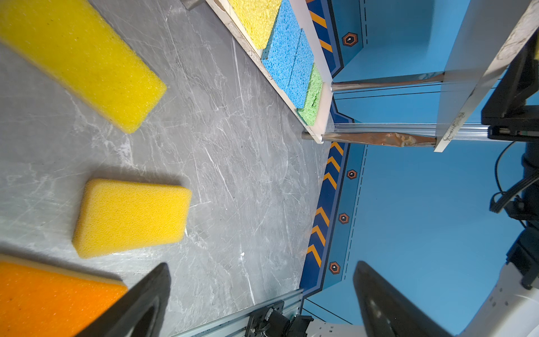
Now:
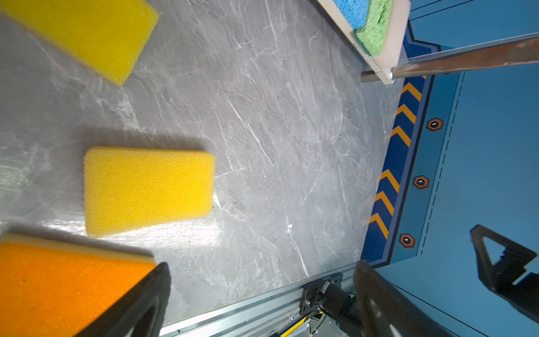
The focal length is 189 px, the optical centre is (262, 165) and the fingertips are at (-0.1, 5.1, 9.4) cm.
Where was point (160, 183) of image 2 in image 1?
[147, 211]
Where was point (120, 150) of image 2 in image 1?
[118, 182]
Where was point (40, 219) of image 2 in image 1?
[30, 241]
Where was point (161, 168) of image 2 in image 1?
[150, 199]
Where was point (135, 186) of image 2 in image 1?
[127, 213]
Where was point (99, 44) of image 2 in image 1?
[122, 105]
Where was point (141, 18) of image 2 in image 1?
[155, 90]
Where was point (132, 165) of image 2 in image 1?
[127, 196]
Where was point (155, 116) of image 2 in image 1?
[147, 156]
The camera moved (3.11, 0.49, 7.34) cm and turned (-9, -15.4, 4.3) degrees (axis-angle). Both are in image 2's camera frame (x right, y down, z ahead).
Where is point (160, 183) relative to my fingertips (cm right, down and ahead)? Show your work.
In image 1: (147, 211)
Lens distortion: small
Corrected for the turn = (147, 211) rotated by (9, 15.4, -4.3) degrees = (212, 183)
Disparity in x = 212 - 160 = 52 px
Pixels from centre = 212 - 262 = -50 px
Depth = (focal length · move right - pixels from centre · move ahead) / disparity = (189 · 3.11 - (-50) · 7.34) / 52 = (587.79 - (-367)) / 52 = 954.79 / 52 = 18.4 cm
Right of the camera ≈ -9.9 cm
Down from the camera ≈ 1.6 cm
Offset = (right, down, depth) - fingertips = (-9.9, 1.6, 18.4) - (-0.1, 5.1, 9.4) = (-9.8, -3.5, 9.0) cm
Between the fingers? no
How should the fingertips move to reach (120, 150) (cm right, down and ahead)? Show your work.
In image 1: (118, 182)
Lens distortion: small
Corrected for the turn = (118, 182) rotated by (9, 15.4, -4.3) degrees = (187, 159)
Disparity in x = 187 - 120 = 67 px
Pixels from centre = 187 - 262 = -75 px
Depth = (focal length · move right - pixels from centre · move ahead) / disparity = (189 · 3.11 - (-75) · 7.34) / 67 = (587.79 - (-550.5)) / 67 = 1138.29 / 67 = 17.0 cm
Right of the camera ≈ -12.8 cm
Down from the camera ≈ -1.2 cm
Offset = (right, down, depth) - fingertips = (-12.8, -1.2, 17.0) - (-0.1, 5.1, 9.4) = (-12.7, -6.3, 7.6) cm
Between the fingers? no
